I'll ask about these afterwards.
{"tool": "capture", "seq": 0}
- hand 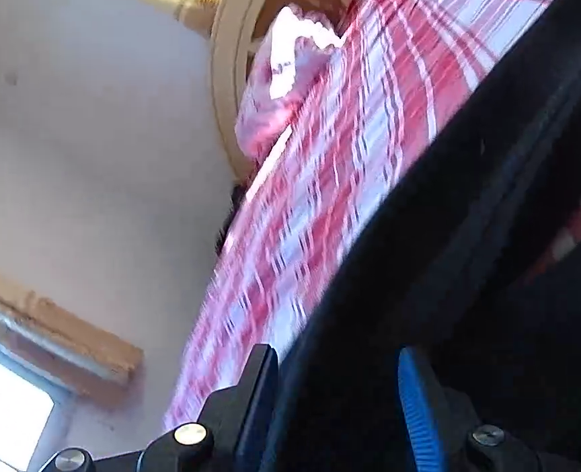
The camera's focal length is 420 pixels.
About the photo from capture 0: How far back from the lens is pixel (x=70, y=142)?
2.20 meters
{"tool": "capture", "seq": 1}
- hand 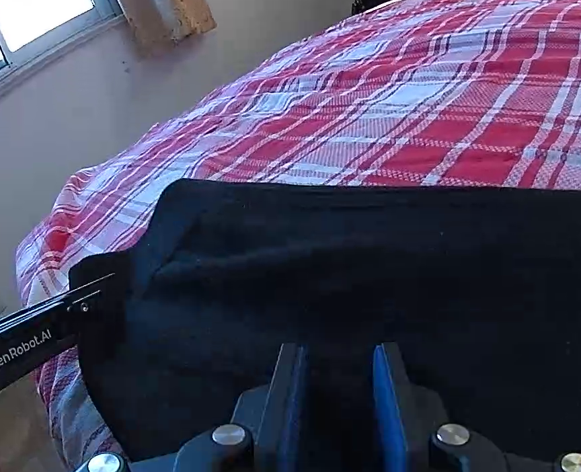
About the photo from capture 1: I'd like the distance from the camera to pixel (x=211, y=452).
0.07 meters
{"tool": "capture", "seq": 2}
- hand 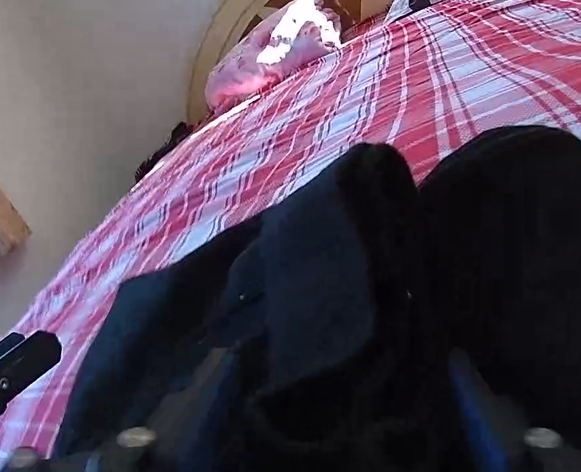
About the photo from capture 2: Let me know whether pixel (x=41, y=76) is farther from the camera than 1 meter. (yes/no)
yes
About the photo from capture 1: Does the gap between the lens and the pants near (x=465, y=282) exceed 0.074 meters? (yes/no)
yes
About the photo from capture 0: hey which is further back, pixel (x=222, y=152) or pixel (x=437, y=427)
pixel (x=222, y=152)
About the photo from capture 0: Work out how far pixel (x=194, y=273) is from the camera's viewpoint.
2.20 meters
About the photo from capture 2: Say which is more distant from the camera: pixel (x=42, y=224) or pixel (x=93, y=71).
pixel (x=93, y=71)
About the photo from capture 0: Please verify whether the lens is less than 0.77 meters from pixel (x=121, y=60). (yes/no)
no
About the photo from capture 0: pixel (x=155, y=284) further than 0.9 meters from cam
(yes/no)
yes
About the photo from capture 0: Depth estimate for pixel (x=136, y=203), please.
2.34 meters
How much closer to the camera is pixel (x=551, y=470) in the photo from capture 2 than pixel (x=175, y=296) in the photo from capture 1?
0.12 meters
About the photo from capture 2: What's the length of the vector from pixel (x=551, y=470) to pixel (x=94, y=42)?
2.55 meters
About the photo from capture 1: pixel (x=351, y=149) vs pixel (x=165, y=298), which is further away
pixel (x=351, y=149)
